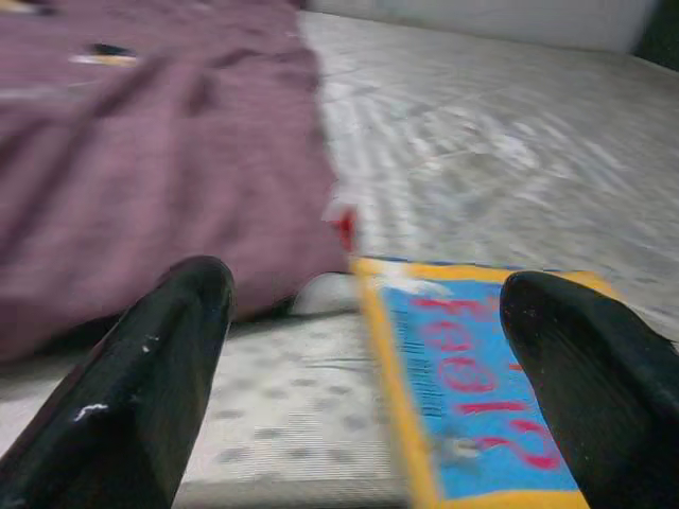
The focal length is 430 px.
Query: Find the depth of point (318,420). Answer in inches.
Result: 7.5 inches
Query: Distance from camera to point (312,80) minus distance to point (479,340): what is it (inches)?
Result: 13.5 inches
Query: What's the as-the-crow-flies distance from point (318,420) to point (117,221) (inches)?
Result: 5.0 inches
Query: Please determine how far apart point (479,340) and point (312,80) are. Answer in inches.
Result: 17.9 inches
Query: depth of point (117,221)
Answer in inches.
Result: 7.7 inches
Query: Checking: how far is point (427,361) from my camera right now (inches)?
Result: 8.4 inches
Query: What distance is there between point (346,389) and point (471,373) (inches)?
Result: 2.4 inches
